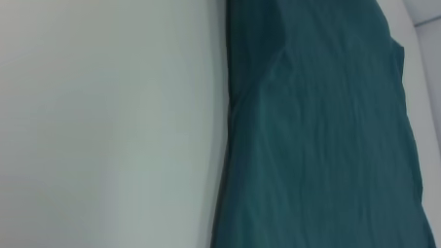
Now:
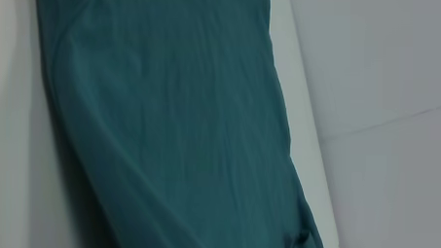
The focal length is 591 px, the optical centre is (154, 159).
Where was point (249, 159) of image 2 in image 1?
[386, 205]
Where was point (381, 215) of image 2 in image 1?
out of view
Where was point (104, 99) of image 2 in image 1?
[276, 141]
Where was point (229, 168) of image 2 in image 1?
[369, 211]
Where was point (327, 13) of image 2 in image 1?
out of view
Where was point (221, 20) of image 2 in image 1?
[361, 71]
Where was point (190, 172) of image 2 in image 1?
[338, 211]
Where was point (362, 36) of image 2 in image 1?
out of view
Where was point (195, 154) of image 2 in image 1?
[341, 194]
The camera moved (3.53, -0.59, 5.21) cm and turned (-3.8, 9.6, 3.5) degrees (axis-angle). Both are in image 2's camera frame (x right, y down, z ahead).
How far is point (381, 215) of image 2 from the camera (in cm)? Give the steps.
Match in image 1: out of view, so can't triangulate
Estimated depth ~ 91.4 cm
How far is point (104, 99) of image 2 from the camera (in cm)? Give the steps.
Match in image 1: (276, 141)
Lens distortion: small
With the camera's turn undone = (276, 141) rotated by (3.8, -9.6, -3.5) degrees = (173, 98)
Shift in x = 173 - 104 = 69 px
Pixels from centre = 173 - 154 = 19 px
Depth = (focal length * move right - pixels from centre * move ahead) / shift = (591 * 3.53 - 19 * 5.21) / 69 = (2086.23 - 98.99) / 69 = 1987.24 / 69 = 28.8 cm
